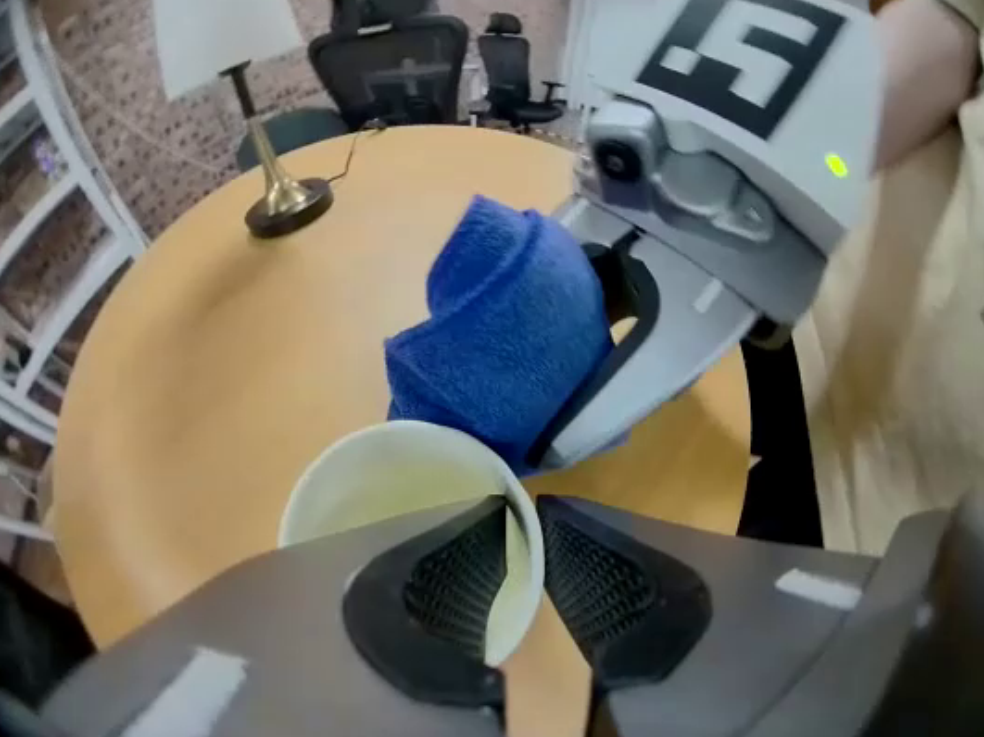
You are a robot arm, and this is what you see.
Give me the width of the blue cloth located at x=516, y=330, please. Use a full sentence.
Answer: For the blue cloth located at x=516, y=330, the width is 5.9 cm.
